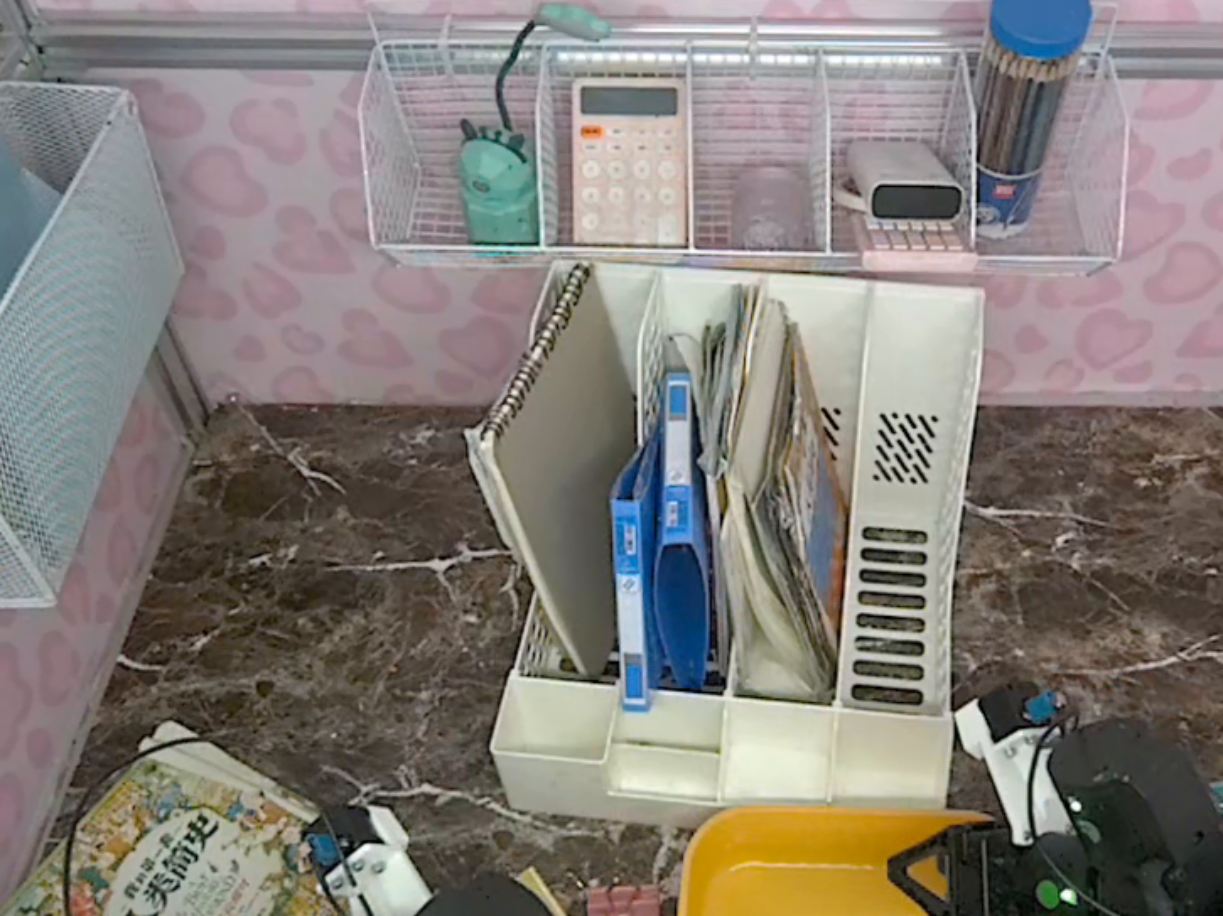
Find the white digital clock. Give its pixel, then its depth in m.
(899, 188), 0.902 m
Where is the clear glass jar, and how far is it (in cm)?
(770, 206), 97.2 cm
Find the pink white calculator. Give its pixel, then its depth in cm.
(628, 157), 96.8 cm
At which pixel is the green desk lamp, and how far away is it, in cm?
(498, 181), 92.6 cm
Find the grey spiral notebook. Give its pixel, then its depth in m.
(549, 436), 0.868 m
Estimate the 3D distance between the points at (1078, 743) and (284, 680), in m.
0.668
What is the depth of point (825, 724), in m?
0.913
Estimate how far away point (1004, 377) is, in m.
1.253
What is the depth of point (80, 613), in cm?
109.0
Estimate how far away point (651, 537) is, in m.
0.860
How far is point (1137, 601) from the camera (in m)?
1.087
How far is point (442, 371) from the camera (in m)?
1.237
